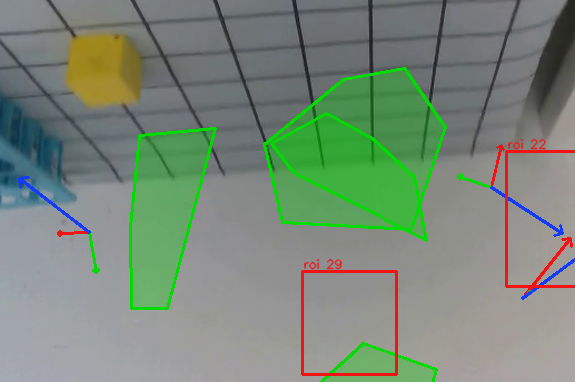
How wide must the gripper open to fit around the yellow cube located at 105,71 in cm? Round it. 5 centimeters
